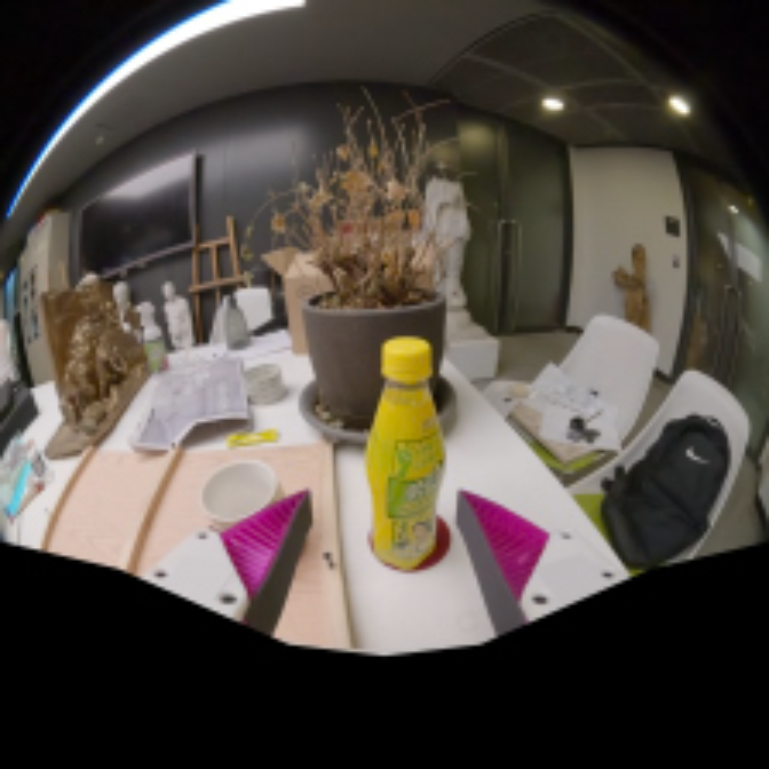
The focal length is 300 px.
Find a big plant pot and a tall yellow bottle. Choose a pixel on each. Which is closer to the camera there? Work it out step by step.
Big plant pot: pixel (341, 345), depth ~ 39.5 cm
Tall yellow bottle: pixel (403, 451), depth ~ 19.7 cm
Comparison: 19.7 < 39.5
Closer: tall yellow bottle
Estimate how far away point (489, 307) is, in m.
3.02
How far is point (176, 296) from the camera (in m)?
1.87
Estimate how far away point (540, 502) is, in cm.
32.8
